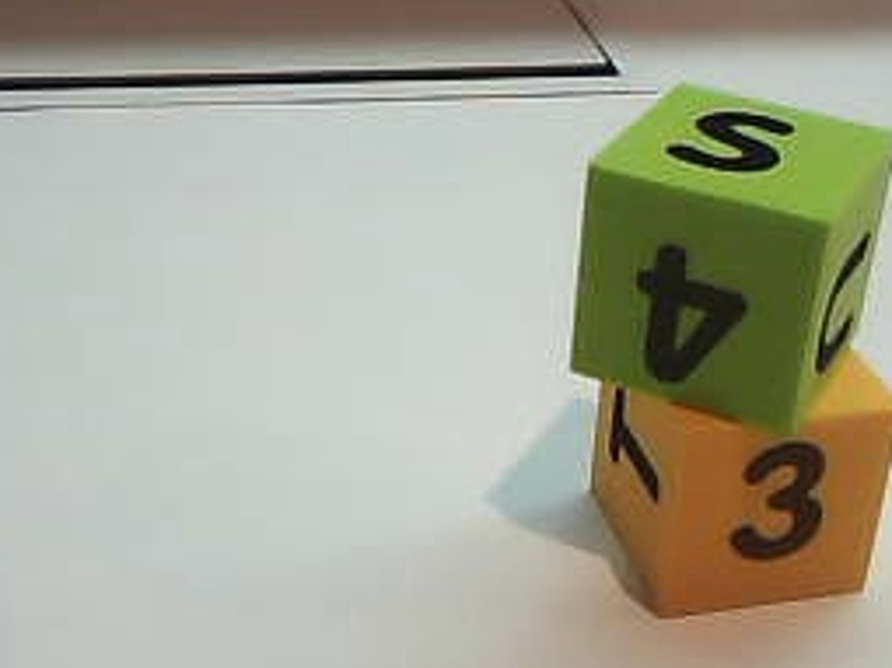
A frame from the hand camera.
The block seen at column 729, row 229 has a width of 6.0 centimeters.
